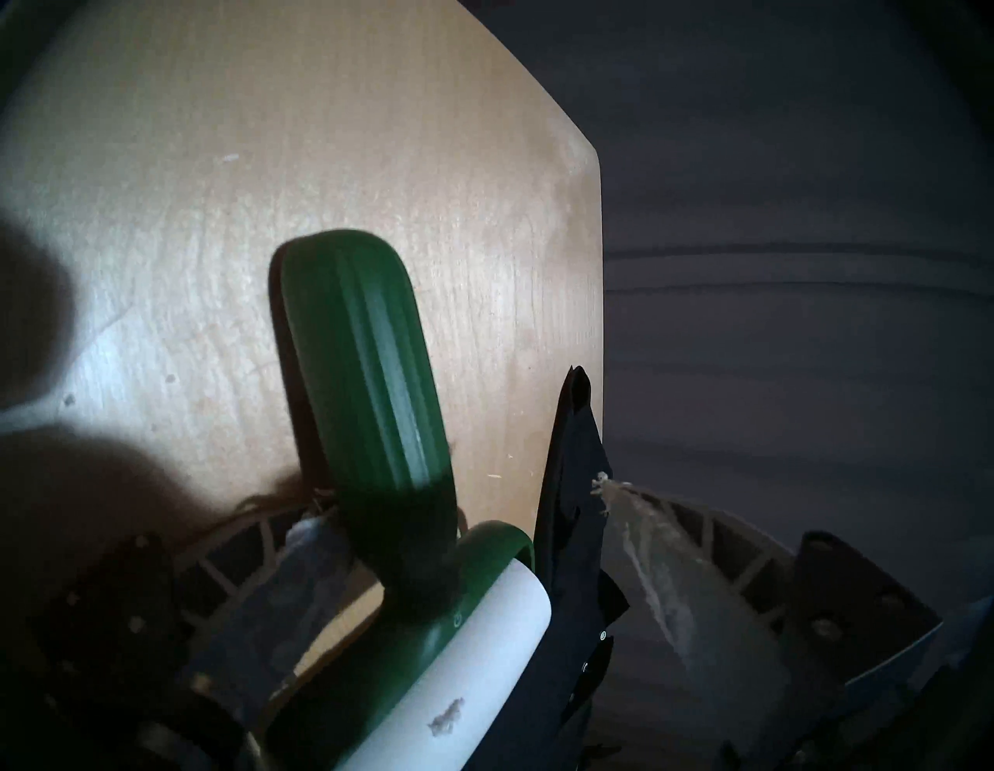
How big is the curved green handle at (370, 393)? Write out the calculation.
Real span ≈ 9.5 cm
Endpoints: (332, 231), (420, 603)
Span in the image = √((420 - 332)² + (603 - 231)²) = 382 px
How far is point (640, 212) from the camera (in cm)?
82.7
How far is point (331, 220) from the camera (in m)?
0.101
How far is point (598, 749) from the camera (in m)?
1.075
